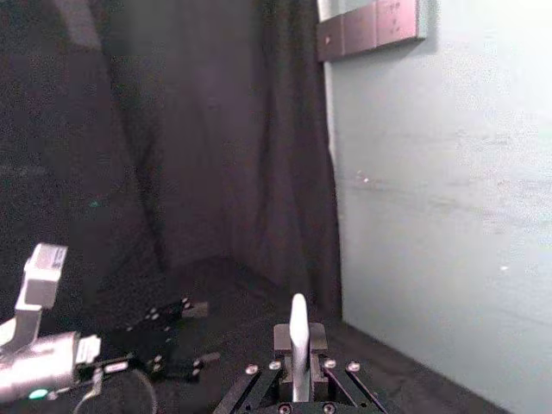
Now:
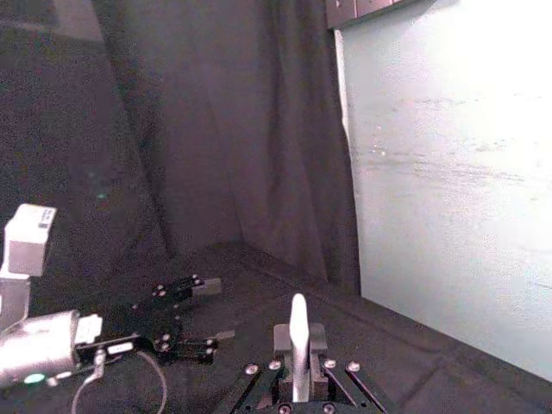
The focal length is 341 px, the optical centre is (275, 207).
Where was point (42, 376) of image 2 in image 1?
[45, 392]
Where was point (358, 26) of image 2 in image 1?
[346, 62]
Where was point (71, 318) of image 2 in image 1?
[73, 340]
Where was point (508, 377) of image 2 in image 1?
[458, 399]
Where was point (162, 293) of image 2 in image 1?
[155, 316]
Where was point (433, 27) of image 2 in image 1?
[413, 70]
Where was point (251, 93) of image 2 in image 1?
[244, 119]
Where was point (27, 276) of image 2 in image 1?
[39, 307]
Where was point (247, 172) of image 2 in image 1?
[237, 192]
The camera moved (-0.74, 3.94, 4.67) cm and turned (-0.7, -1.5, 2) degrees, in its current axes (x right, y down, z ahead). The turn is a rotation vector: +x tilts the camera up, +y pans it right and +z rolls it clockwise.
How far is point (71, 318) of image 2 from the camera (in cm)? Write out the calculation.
Match in image 1: (73, 340)
Lens distortion: small
Without the rotation = (73, 340) rotated by (0.7, 1.5, -2) degrees = (90, 340)
Shift in y = 340 - 318 = 22 px
Pixels from centre = 340 - 207 = 133 px
Depth = (focal length * move down - pixels from centre * move ahead) / shift = (341 * 3.94 - 133 * 4.67) / 22 = (1343.54 - 621.11) / 22 = 722.43 / 22 = 32.8 cm
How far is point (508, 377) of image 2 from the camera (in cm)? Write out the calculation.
Match in image 1: (458, 399)
Lens distortion: small
Without the rotation = (458, 399) rotated by (0.7, 1.5, -2) degrees = (475, 390)
Shift in x = 475 - 508 = -33 px
Pixels from centre = 475 - 275 = 200 px
Depth = (focal length * move right - pixels from centre * move ahead) / shift = (341 * (-0.74) - 200 * 4.67) / (-33) = (-252.34 - 934) / (-33) = -1186.34 / (-33) = 35.9 cm
